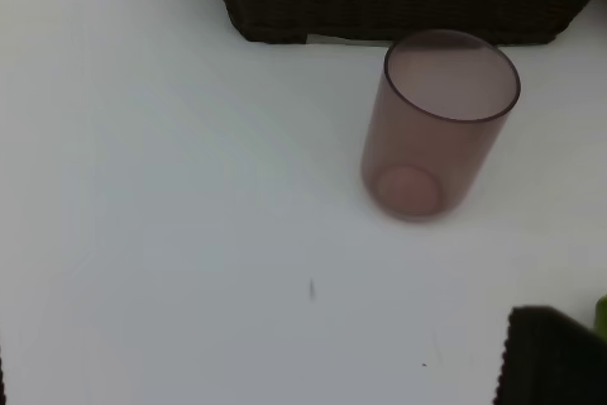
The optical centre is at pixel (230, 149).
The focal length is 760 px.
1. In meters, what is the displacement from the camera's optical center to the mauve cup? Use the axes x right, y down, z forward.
0.120, -0.034, 0.423
